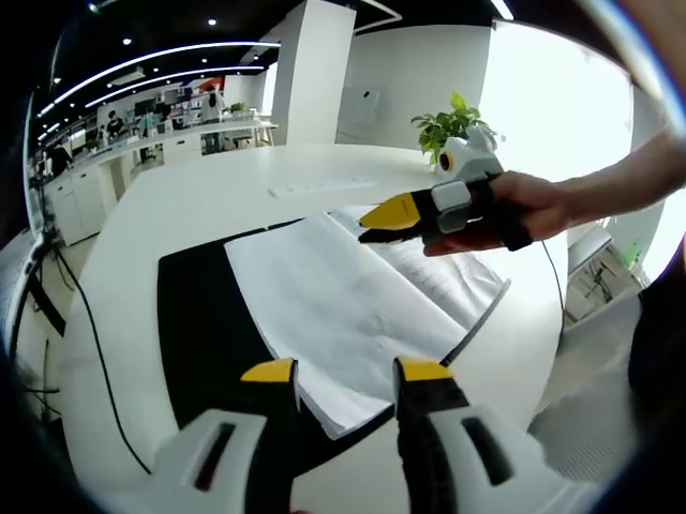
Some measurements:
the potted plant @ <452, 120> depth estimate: 69 centimeters
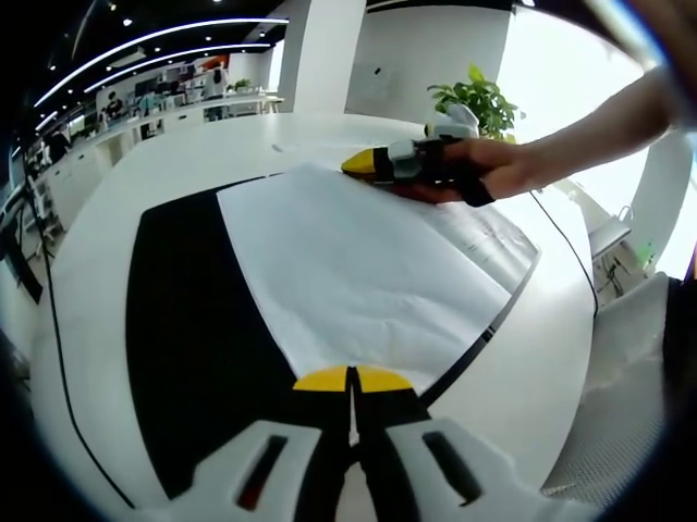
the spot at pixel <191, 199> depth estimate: 23 centimeters
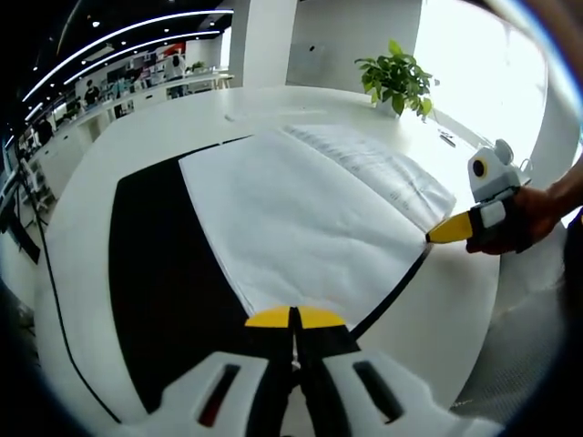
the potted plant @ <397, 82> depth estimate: 56 centimeters
